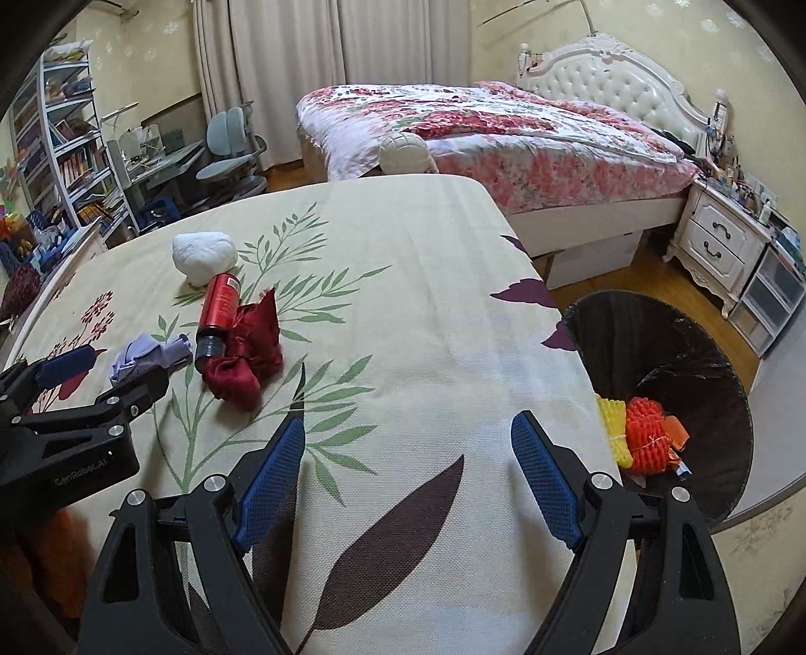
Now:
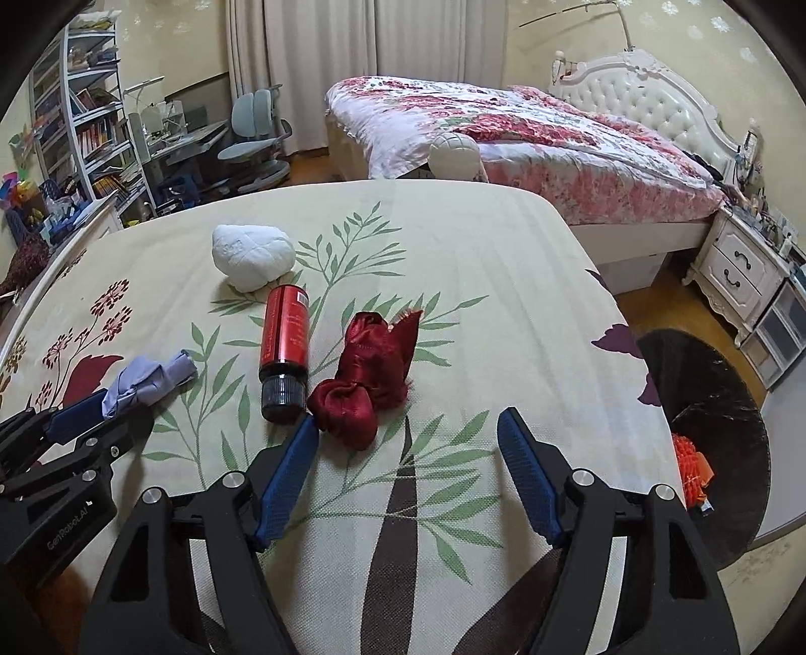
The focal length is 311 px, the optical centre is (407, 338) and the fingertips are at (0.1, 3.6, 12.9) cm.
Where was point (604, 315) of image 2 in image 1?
[512, 272]
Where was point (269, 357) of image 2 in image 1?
[201, 326]
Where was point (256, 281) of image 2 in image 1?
[206, 276]
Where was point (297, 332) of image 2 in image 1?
[224, 306]
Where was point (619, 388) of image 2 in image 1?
[520, 335]
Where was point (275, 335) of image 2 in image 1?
[207, 311]
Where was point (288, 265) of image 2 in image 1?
[231, 261]
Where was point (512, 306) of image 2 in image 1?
[412, 272]
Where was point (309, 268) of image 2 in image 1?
[248, 262]
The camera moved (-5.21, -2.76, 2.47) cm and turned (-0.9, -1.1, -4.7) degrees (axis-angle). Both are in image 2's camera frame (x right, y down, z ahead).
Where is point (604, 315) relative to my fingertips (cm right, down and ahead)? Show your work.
Same point in image 1: (512, 272)
Lens distortion: too large to triangulate
Depth ≈ 17.9 cm
Right of the camera ≈ 13.4 cm
Down from the camera ≈ -1.6 cm
From the fingertips = (right, down, depth) - fingertips = (13.4, -1.6, 17.9) - (0.1, 3.6, 12.9) = (13.3, -5.2, 5.0) cm
If I closed now, would that point be between the fingertips? no
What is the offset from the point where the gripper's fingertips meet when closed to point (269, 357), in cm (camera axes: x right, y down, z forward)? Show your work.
Same point in image 1: (201, 326)
Lens distortion: too large to triangulate
Depth ≈ 12.6 cm
Right of the camera ≈ -6.0 cm
Down from the camera ≈ 0.8 cm
From the fingertips = (right, down, depth) - fingertips = (-6.0, 0.8, 12.6) - (0.1, 3.6, 12.9) = (-6.1, -2.8, -0.3) cm
If I closed now, would that point be between the fingertips? no
